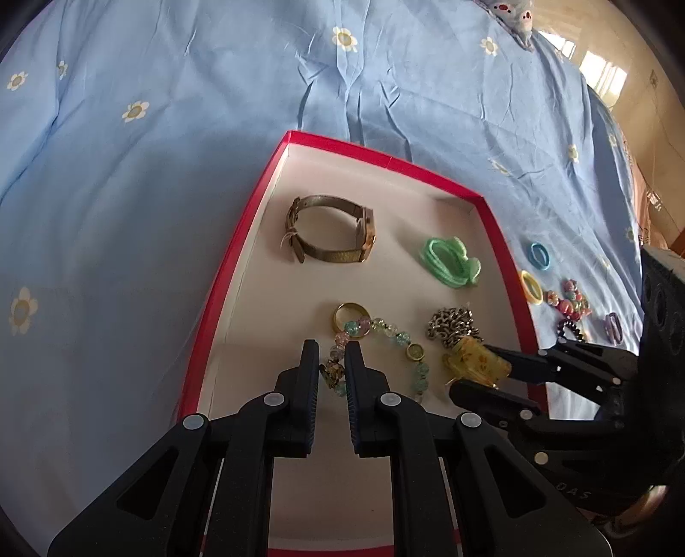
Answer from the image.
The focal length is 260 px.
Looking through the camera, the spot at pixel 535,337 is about 5.8 inches away.
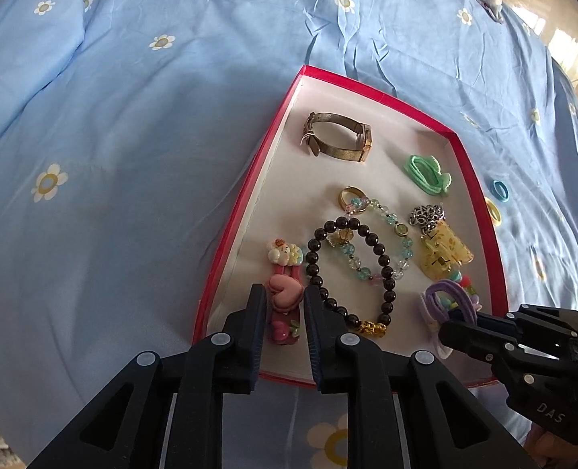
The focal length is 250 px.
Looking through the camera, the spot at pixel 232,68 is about 11.0 inches away.
